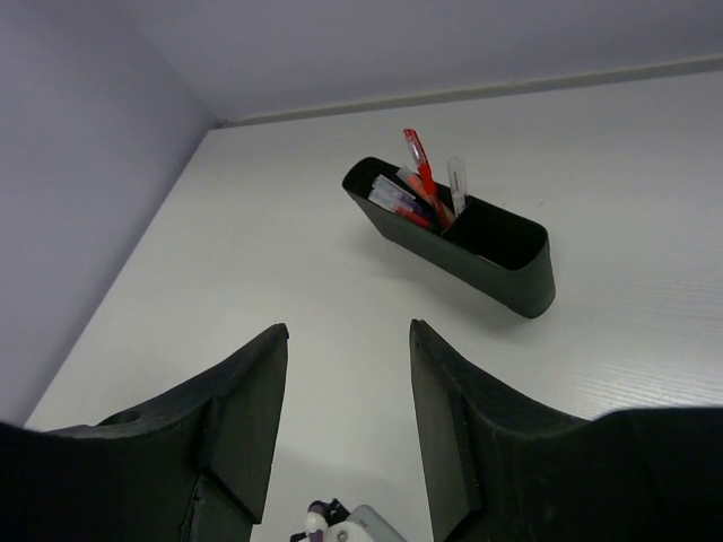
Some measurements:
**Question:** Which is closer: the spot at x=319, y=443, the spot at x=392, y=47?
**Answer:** spot at x=319, y=443

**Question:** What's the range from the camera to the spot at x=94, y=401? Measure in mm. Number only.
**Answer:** 647

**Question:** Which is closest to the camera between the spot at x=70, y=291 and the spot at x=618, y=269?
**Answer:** spot at x=618, y=269

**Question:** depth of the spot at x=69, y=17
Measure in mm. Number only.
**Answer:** 708

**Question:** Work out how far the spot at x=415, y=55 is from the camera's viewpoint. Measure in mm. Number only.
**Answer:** 648

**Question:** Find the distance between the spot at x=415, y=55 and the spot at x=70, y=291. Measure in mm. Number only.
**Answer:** 683

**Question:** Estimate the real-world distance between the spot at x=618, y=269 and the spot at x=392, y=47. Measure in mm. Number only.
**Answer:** 447

